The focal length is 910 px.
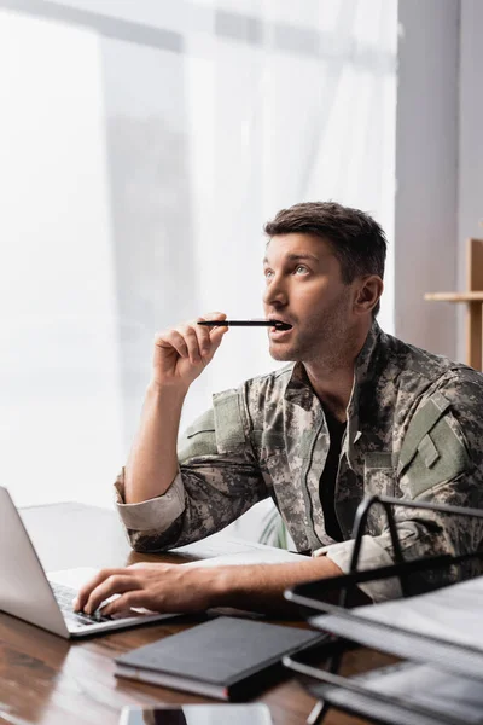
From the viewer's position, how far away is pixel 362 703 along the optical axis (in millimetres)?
635

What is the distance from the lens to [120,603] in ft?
3.57

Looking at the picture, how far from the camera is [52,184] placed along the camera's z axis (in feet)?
8.96

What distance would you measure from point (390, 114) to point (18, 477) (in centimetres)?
197

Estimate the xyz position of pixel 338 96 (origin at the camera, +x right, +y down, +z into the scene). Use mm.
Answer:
(358, -981, 3357)

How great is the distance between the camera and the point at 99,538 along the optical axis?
1605 mm

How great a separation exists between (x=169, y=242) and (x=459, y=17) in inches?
66.2

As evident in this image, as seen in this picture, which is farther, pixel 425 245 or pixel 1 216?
pixel 425 245

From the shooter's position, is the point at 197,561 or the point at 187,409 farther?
the point at 187,409

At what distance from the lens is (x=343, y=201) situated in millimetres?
3379

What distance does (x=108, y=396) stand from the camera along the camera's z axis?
290cm

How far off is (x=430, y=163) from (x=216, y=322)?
2.35 metres

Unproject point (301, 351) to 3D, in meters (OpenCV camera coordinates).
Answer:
(0.10, -0.02, 1.58)

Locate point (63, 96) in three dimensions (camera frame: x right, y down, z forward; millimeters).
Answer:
(-534, -799, 2732)

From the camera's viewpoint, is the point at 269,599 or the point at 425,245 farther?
the point at 425,245

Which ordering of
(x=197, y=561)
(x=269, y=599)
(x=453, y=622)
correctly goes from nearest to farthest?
(x=453, y=622) < (x=269, y=599) < (x=197, y=561)

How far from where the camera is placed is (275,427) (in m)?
1.69

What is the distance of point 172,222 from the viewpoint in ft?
9.80

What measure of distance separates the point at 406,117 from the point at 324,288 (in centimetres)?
220

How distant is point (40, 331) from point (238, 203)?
0.83m

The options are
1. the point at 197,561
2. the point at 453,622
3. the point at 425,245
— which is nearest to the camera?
the point at 453,622

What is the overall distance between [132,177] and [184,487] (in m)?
1.56

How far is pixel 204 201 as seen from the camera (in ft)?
9.96
